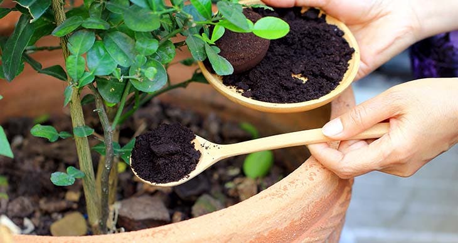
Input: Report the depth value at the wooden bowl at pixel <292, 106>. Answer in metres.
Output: 0.55m
